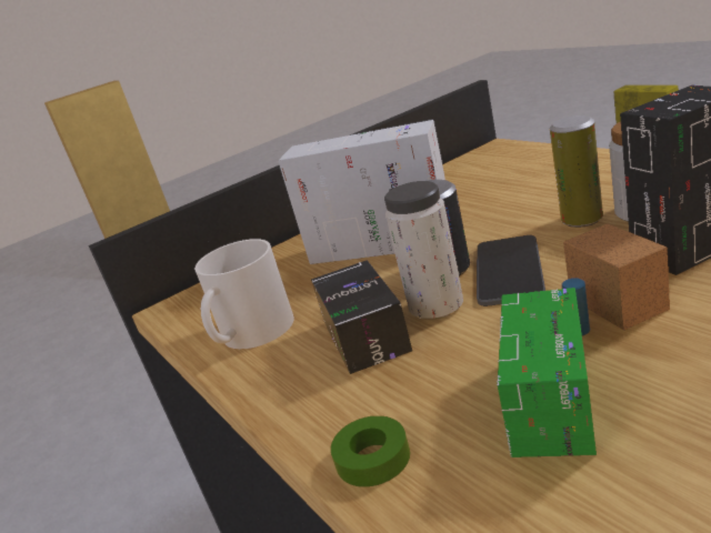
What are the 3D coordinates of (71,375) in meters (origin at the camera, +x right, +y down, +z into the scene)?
(-1.098, 0.423, 2.547)

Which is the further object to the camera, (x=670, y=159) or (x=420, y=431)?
(x=670, y=159)

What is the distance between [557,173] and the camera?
0.834 metres

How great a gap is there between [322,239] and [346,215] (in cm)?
5.2

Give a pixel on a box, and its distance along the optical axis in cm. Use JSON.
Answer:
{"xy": [356, 187], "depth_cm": 88.1}

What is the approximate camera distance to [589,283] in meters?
0.657

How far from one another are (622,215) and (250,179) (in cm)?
54.3

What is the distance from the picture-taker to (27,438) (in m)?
2.223

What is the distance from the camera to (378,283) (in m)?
0.710

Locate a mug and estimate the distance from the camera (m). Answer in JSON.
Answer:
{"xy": [243, 294], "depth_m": 0.750}

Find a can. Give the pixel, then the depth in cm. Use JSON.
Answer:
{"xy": [577, 170], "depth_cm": 81.1}

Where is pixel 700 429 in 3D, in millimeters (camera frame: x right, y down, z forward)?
(261, 123, 498)

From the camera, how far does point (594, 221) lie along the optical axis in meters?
0.841

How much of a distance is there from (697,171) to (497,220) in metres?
0.309

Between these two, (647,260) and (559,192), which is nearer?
(647,260)

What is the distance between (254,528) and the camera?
1.177 meters

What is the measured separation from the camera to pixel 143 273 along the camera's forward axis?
3.146 feet

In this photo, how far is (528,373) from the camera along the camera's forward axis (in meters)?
0.492

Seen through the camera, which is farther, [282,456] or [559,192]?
[559,192]

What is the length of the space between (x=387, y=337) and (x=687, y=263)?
32.6 centimetres
